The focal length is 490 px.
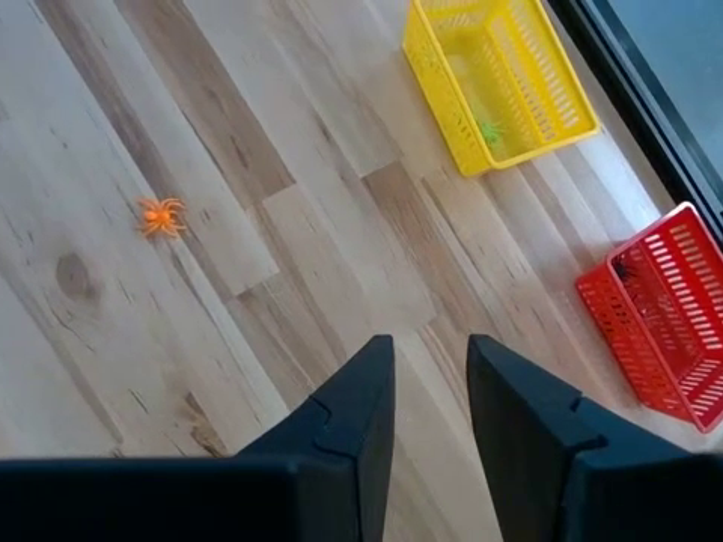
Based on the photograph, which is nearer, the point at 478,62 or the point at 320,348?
the point at 320,348

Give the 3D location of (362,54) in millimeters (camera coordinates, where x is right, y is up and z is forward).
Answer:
(1, 175, 395)

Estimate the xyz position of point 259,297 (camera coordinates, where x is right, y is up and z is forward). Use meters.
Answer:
(-0.068, -0.018, 0.334)

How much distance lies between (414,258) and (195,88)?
0.199 m

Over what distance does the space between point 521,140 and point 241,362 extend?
0.971ft

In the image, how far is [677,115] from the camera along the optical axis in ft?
5.704

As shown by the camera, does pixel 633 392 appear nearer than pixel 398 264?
No

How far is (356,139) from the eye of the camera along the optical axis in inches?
14.88

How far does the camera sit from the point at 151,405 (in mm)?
302

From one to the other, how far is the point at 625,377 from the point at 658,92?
177.2cm

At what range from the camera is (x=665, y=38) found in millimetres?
1823

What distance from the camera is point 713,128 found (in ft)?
5.834

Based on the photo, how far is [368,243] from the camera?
363mm

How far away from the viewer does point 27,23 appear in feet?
1.083

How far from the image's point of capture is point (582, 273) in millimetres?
410

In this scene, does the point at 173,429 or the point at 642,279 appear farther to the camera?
the point at 642,279

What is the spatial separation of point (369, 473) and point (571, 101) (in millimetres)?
396

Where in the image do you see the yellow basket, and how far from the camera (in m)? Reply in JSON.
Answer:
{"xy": [502, 82], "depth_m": 0.427}
